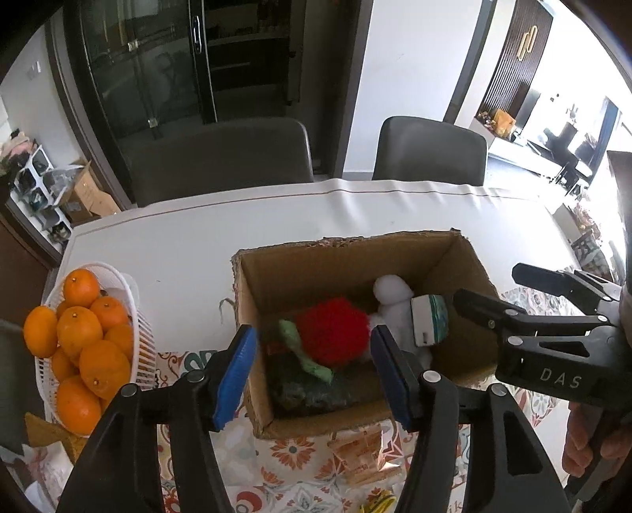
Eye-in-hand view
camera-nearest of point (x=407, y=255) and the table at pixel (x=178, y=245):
point (x=407, y=255)
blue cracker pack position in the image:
not visible
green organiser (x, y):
green organiser not found
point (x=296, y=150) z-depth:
42 cm
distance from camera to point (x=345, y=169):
144 cm
